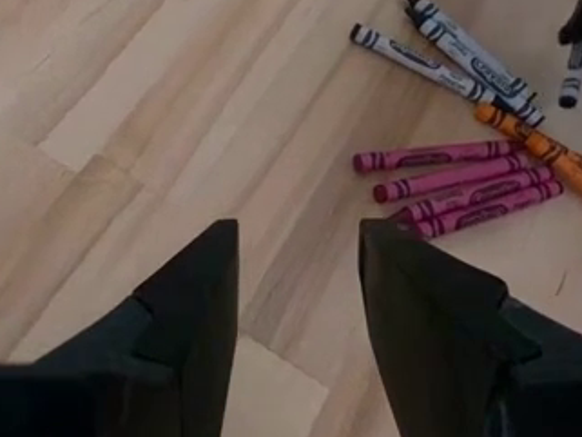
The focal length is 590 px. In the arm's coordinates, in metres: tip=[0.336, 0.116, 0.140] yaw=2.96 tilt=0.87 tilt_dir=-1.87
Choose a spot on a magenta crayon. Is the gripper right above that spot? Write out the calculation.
Magenta crayon: at (410, 187)
Spot straight below the gripper: (231, 373)
Offset right in the picture: about 0.080 m
Offset up in the picture: about 0.081 m
Picture right, in the arm's axes = (cos(yaw), sin(yaw)) = (cos(2.96), sin(2.96)) = (-0.984, 0.181)
Picture up, in the arm's axes = (-sin(yaw), cos(yaw)) = (-0.181, -0.984)
Move = offset right * picture right + offset up * picture up = 0.080 * (-0.984, 0.181) + 0.081 * (-0.181, -0.984) = (-0.093, -0.065) m
New position = tip + move = (0.336, 0.116) + (-0.093, -0.065) = (0.243, 0.051) m
Distance to move = sqrt((-0.093)^2 + (-0.065)^2) = 0.113 m
Lined up (within 0.02 m)? 0.113 >= 0.02, so no
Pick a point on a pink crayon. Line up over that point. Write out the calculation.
Pink crayon: at (383, 160)
Spot straight below the gripper: (231, 373)
Offset right in the picture: about 0.068 m
Offset up in the picture: about 0.094 m
Picture right, in the arm's axes = (cos(yaw), sin(yaw)) = (cos(2.96), sin(2.96)) = (-0.984, 0.181)
Picture up, in the arm's axes = (-sin(yaw), cos(yaw)) = (-0.181, -0.984)
Move = offset right * picture right + offset up * picture up = 0.068 * (-0.984, 0.181) + 0.094 * (-0.181, -0.984) = (-0.084, -0.080) m
New position = tip + move = (0.336, 0.116) + (-0.084, -0.080) = (0.252, 0.036) m
Distance to move = sqrt((-0.084)^2 + (-0.080)^2) = 0.116 m
Lined up already (within 0.02 m)? 0.116 >= 0.02, so no
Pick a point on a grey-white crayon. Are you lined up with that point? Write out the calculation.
Grey-white crayon: at (581, 49)
Spot straight below the gripper: (231, 373)
Offset right in the picture: about 0.175 m
Offset up in the picture: about 0.157 m
Picture right, in the arm's axes = (cos(yaw), sin(yaw)) = (cos(2.96), sin(2.96)) = (-0.984, 0.181)
Picture up, in the arm's axes = (-sin(yaw), cos(yaw)) = (-0.181, -0.984)
Move = offset right * picture right + offset up * picture up = 0.175 * (-0.984, 0.181) + 0.157 * (-0.181, -0.984) = (-0.201, -0.123) m
New position = tip + move = (0.336, 0.116) + (-0.201, -0.123) = (0.135, -0.007) m
Distance to move = sqrt((-0.201)^2 + (-0.123)^2) = 0.236 m
Lined up (within 0.02 m)? 0.236 >= 0.02, so no
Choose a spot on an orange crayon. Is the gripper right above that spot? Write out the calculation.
Orange crayon: at (544, 149)
Spot straight below the gripper: (231, 373)
Offset right in the picture: about 0.150 m
Offset up in the picture: about 0.104 m
Picture right, in the arm's axes = (cos(yaw), sin(yaw)) = (cos(2.96), sin(2.96)) = (-0.984, 0.181)
Picture up, in the arm's axes = (-sin(yaw), cos(yaw)) = (-0.181, -0.984)
Move = offset right * picture right + offset up * picture up = 0.150 * (-0.984, 0.181) + 0.104 * (-0.181, -0.984) = (-0.166, -0.075) m
New position = tip + move = (0.336, 0.116) + (-0.166, -0.075) = (0.170, 0.041) m
Distance to move = sqrt((-0.166)^2 + (-0.075)^2) = 0.182 m
Lined up (within 0.02 m)? 0.182 >= 0.02, so no
